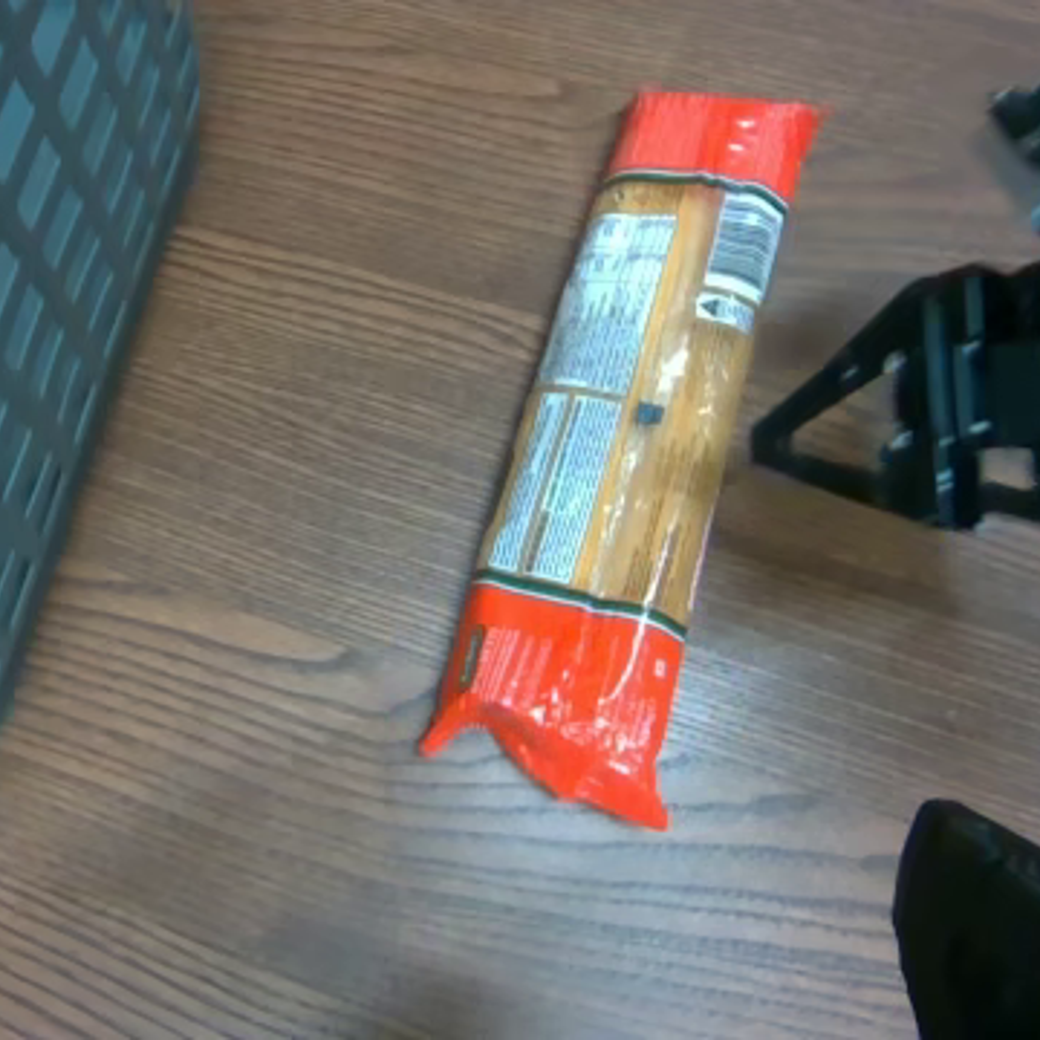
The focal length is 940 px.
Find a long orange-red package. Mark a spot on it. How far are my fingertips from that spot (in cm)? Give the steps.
Where the fingertips would meet: at (379, 854), depth ≈ 9.5 cm
Long orange-red package: at (561, 677), depth ≈ 32.5 cm
Forward = object depth − fingertip depth = 32.5 − 9.5 = 23.0 cm
Right of the fingertips ≈ 6.1 cm
Down from the fingertips ≈ 2.0 cm
Distance = √(forward² + right² + down²) = √(23.0² + 6.1² + 2.0²) = 23.9 cm
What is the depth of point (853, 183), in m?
0.414
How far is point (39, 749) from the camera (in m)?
0.366
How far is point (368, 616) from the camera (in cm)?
37.2
